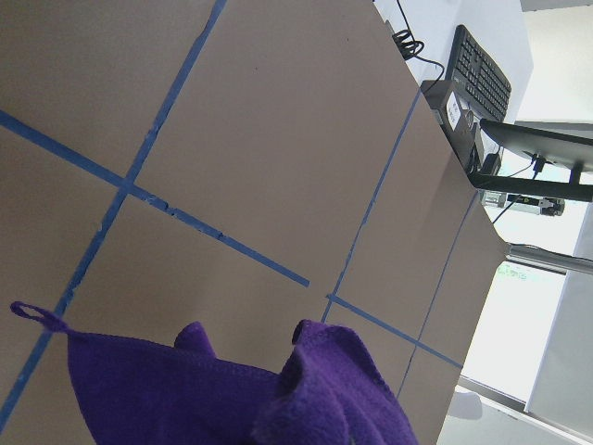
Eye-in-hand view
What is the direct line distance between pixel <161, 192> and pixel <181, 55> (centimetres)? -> 13.3 centimeters
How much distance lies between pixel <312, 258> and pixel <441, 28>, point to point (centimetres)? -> 66.8 centimeters
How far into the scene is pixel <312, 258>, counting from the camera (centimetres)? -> 63.1 centimeters
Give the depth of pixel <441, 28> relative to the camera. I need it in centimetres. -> 96.8 centimeters
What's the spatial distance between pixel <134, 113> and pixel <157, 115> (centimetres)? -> 2.3 centimeters
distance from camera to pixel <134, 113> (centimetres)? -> 39.0 centimeters
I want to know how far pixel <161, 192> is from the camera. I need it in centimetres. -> 42.6 centimeters
